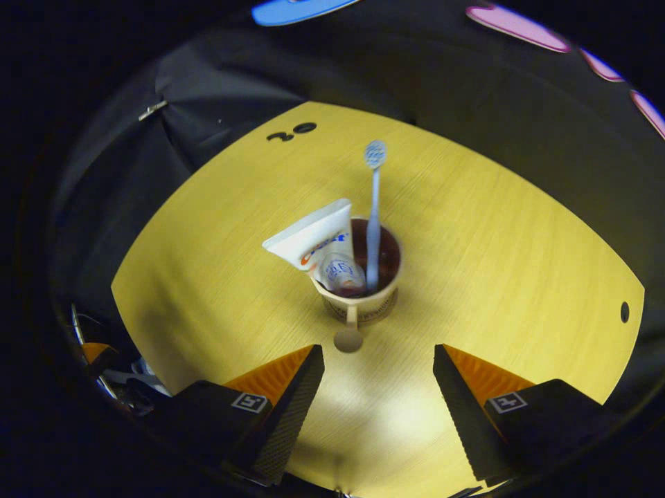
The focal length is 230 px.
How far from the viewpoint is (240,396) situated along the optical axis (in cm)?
7.1

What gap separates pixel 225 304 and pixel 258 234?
0.123 metres

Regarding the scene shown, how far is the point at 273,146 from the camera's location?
410 mm

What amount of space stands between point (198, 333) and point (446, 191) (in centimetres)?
44.5

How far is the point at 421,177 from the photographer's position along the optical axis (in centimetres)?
31.4

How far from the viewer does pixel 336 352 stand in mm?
227

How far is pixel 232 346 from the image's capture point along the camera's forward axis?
0.250m

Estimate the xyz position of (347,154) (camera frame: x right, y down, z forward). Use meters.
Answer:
(0.019, -0.188, 0.359)

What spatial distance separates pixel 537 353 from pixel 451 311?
0.515 ft

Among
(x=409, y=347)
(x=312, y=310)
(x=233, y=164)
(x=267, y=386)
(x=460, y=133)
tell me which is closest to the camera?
(x=267, y=386)

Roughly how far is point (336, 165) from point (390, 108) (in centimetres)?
19.2

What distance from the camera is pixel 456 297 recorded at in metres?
0.228

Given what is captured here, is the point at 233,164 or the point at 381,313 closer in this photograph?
the point at 381,313

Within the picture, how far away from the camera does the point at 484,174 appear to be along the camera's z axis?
0.298m

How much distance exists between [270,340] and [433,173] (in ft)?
1.195

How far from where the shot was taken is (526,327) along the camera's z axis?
188 mm

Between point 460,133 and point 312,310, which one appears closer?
point 312,310

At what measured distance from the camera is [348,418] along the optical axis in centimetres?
18.7

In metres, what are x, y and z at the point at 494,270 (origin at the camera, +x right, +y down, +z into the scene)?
(0.207, 0.030, 0.232)

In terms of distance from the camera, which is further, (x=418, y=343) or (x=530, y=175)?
(x=530, y=175)

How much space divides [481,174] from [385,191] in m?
0.181

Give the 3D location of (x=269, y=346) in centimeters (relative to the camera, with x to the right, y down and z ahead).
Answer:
(-8.3, 13.2, 24.3)

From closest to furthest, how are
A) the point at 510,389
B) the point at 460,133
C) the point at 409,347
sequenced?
the point at 510,389
the point at 409,347
the point at 460,133
